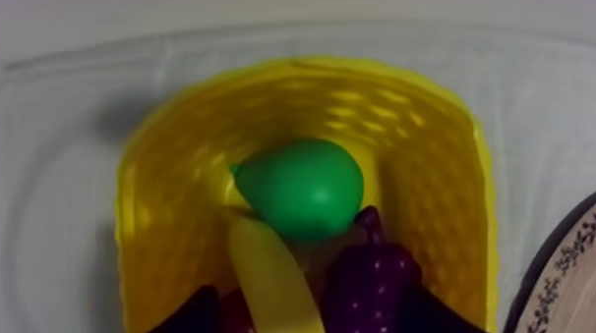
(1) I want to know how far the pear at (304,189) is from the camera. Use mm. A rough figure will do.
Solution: 211
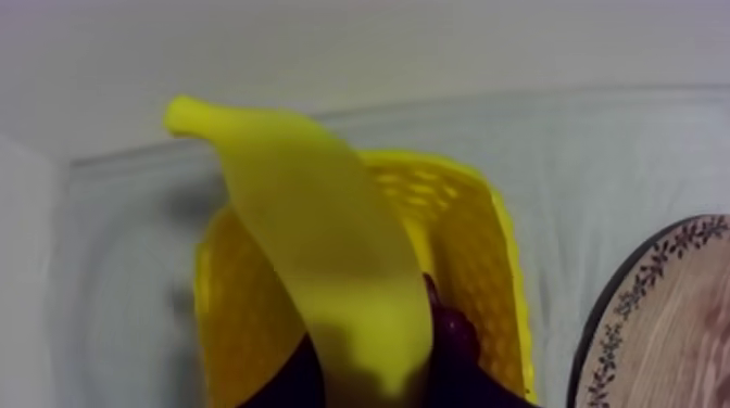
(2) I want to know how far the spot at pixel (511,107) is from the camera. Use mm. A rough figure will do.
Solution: 335
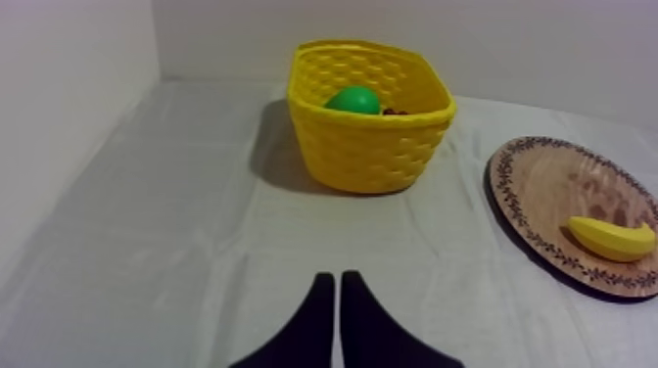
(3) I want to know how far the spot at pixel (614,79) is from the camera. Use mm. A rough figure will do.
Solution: 597
